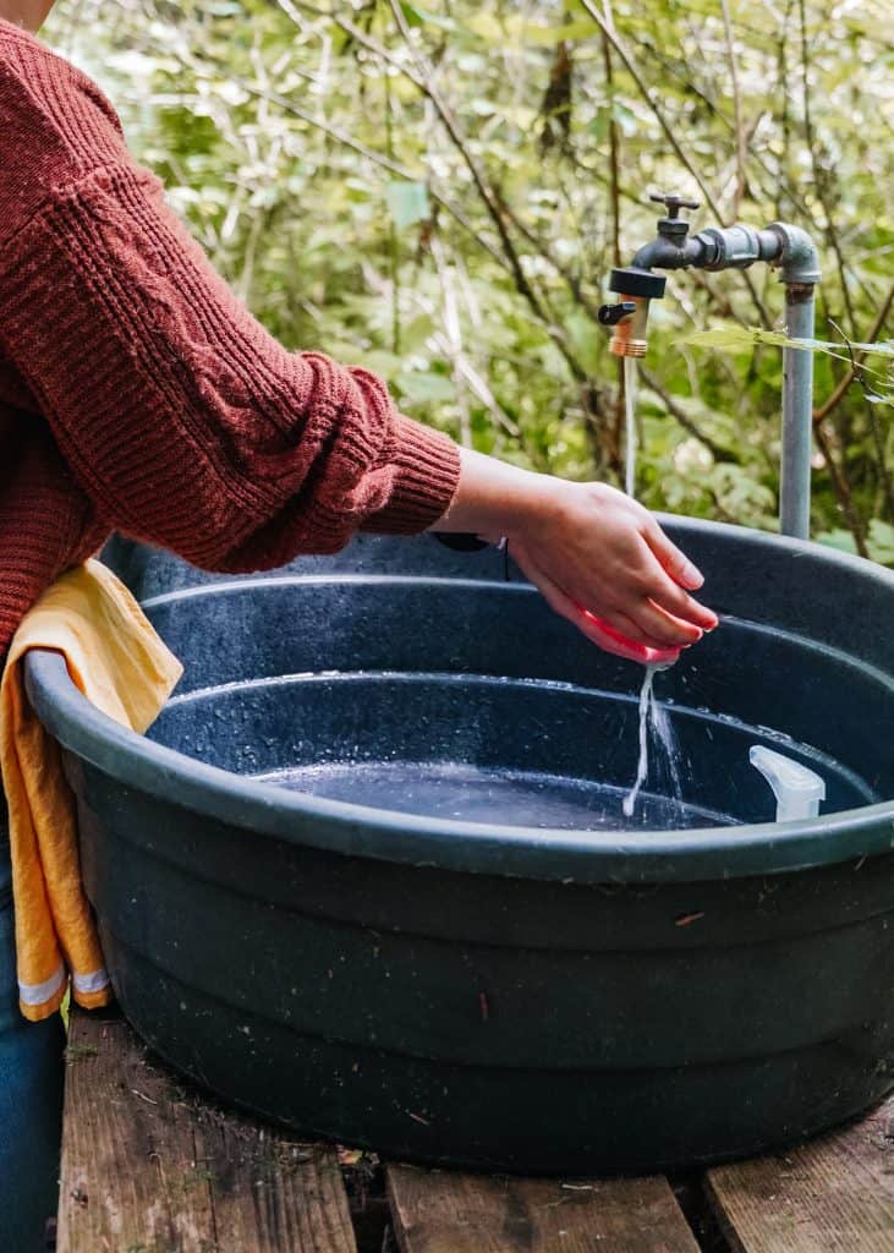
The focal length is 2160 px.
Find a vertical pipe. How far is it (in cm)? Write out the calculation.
Location: (796, 414)
Edge pixels: (794, 536), (799, 283)
Size in pixels = √((799 - 794)² + (536 - 283)²) = 253 px
True size ≈ 21.6 cm
Distance = focal length × true size / size in pixels = 2160 × 21.6 / 253 = 184.4 cm
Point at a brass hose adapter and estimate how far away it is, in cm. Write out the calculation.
Location: (631, 310)
Edge pixels: (623, 356), (639, 268)
Size in pixels = √((639 - 623)² + (356 - 268)²) = 89 px
True size ≈ 7.1 cm
Distance = focal length × true size / size in pixels = 2160 × 7.1 / 89 = 172.3 cm
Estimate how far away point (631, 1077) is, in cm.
134.8
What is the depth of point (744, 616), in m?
1.875
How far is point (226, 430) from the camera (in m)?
1.439
